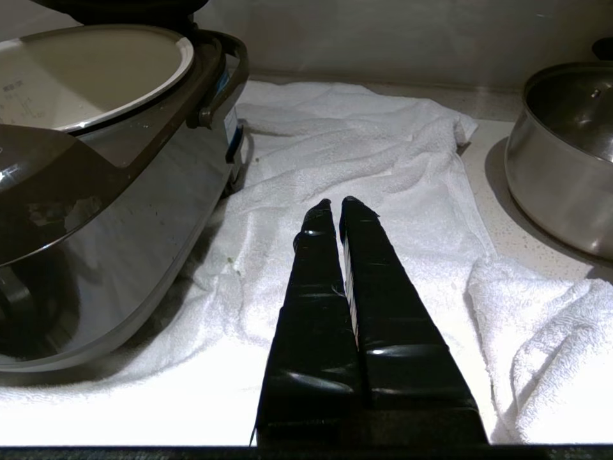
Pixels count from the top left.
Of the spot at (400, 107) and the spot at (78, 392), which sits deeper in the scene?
spot at (400, 107)
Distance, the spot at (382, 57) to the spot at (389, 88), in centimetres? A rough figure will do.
5
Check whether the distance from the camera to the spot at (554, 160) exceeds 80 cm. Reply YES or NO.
NO.
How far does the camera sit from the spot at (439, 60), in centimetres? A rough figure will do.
59
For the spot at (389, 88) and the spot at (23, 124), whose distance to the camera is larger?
spot at (389, 88)
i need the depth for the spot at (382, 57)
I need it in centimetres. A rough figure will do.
61
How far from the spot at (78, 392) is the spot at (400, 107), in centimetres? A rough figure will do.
49
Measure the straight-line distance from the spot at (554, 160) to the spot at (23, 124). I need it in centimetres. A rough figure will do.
52
